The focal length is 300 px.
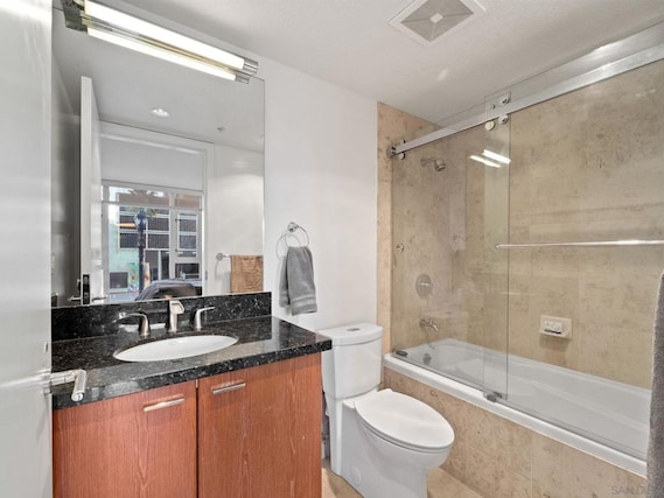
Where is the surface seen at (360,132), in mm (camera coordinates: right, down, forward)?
(195, -828, 2125)

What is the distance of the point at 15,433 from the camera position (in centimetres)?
40

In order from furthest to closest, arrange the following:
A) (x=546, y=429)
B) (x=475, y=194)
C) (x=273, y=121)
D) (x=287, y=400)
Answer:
(x=475, y=194)
(x=273, y=121)
(x=546, y=429)
(x=287, y=400)

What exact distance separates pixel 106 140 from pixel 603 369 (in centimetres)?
281

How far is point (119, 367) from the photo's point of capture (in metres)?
0.92

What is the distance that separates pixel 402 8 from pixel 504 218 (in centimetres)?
143

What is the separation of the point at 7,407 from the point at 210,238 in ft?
3.96

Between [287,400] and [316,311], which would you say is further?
[316,311]

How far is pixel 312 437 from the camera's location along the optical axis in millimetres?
1198

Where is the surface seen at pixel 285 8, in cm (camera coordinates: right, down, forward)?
(-21, -109, 135)

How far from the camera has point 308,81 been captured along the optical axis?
6.14 feet

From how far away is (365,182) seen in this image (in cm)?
216

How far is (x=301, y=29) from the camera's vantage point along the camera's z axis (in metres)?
1.48

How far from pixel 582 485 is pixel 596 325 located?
0.87 meters

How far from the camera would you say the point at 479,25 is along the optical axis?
1.48 metres

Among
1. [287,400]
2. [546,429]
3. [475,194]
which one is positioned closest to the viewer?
[287,400]

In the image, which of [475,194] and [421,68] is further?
[475,194]

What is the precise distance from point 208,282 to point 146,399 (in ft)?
2.30

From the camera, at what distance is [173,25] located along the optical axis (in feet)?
4.69

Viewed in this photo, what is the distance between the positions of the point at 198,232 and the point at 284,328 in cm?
64

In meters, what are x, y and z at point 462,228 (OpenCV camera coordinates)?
(0.97, -0.16, 2.26)

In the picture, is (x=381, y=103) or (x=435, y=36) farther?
(x=381, y=103)

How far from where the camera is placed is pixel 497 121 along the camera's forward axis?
188 centimetres
